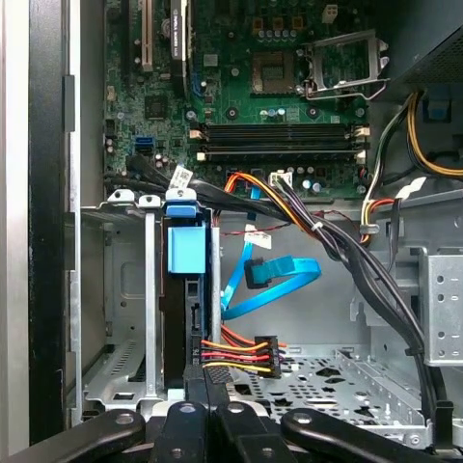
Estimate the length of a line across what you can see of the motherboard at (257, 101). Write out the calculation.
Physical span ≈ 24.3 cm
Opposite edges: (105, 101), (366, 101)
Span in pixels = 366 - 105 = 261 px
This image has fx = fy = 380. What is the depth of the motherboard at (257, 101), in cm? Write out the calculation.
Distance from the camera = focal length · physical span / span in pixels = 380 · 24.3 / 261 = 35.4 cm
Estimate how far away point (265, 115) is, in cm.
35.7
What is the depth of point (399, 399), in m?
0.246
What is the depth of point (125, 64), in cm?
36.2
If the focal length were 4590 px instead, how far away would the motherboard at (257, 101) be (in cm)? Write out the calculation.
Distance from the camera = focal length · physical span / span in pixels = 4590 · 24.3 / 261 = 427.3 cm
